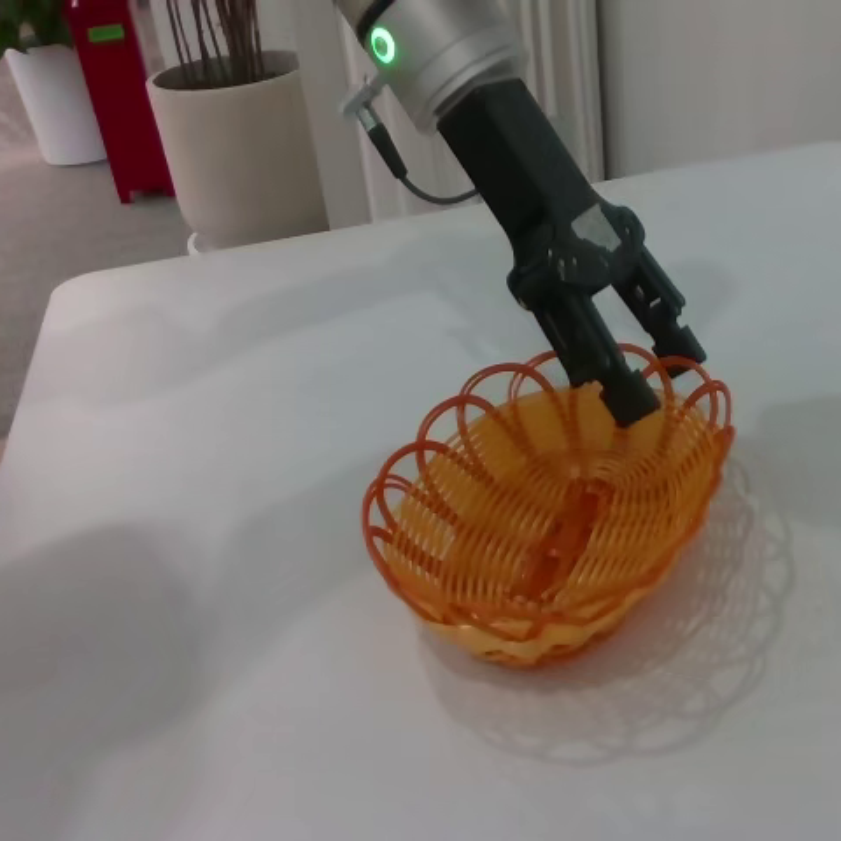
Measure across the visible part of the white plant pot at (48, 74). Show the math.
True size ≈ 31.4 cm
Edges: (39, 47), (75, 163)
Size in pixels = √((75 - 39)² + (163 - 47)²) = 121 px
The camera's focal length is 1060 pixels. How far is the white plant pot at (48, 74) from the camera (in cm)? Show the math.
Distance from the camera = focal length × true size / size in pixels = 1060 × 31.4 / 121 = 275.1 cm
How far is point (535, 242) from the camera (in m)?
0.378
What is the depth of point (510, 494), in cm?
41.5
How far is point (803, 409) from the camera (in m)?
0.485
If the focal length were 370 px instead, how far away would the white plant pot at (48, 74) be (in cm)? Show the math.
Distance from the camera = focal length × true size / size in pixels = 370 × 31.4 / 121 = 96.0 cm
